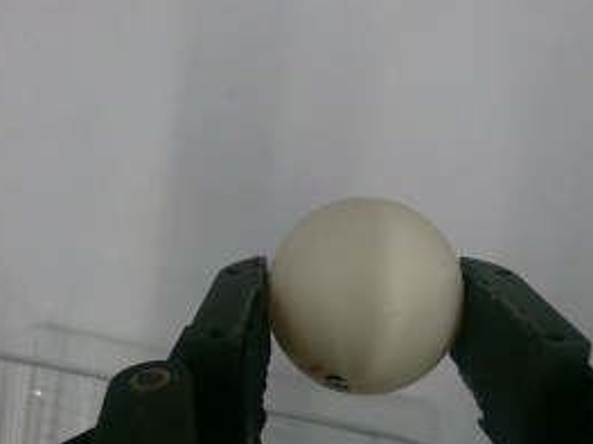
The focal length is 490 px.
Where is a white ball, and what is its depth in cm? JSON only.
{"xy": [366, 296], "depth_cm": 7.6}
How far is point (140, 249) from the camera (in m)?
0.298
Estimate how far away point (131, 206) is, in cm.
29.8
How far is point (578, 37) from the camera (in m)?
0.246
